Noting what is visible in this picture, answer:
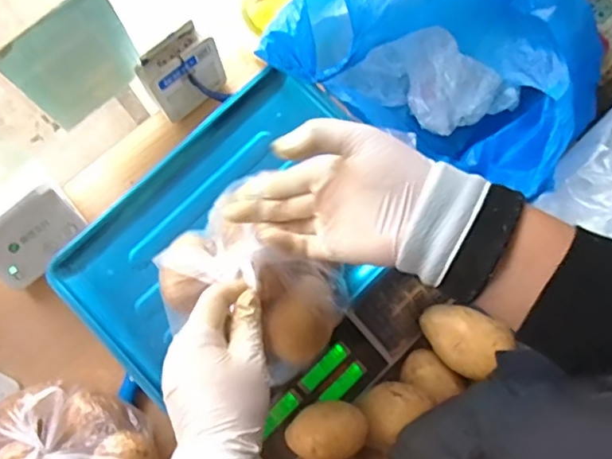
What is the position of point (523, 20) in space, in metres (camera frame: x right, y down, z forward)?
(0.216, -0.208, 0.567)

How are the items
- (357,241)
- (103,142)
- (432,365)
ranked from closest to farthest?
(357,241) < (432,365) < (103,142)

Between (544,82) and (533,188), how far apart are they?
0.116 m

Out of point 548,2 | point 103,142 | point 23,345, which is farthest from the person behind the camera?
point 103,142

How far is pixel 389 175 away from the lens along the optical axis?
352mm

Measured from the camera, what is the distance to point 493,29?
59.0 cm

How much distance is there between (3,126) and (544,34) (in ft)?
1.806

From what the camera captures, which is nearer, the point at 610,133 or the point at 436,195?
the point at 436,195

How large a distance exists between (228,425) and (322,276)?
0.561ft

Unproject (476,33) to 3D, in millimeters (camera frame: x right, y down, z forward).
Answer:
(175, -201, 584)

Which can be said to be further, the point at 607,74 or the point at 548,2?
the point at 607,74

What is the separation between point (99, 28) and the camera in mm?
551

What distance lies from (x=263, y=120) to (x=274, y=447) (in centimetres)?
35.1

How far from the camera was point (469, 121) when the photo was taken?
2.076ft

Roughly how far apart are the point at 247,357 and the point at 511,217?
19.4cm

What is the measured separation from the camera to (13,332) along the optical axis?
68.4 centimetres

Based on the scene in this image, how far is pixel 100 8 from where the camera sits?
529 millimetres

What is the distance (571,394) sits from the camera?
29.9cm

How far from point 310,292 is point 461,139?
29.7cm

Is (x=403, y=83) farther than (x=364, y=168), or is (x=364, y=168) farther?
(x=403, y=83)

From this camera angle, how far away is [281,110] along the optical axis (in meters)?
0.598

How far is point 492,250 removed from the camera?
1.090 feet

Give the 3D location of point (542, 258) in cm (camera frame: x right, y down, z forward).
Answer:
(14.0, 1.7, 33.9)
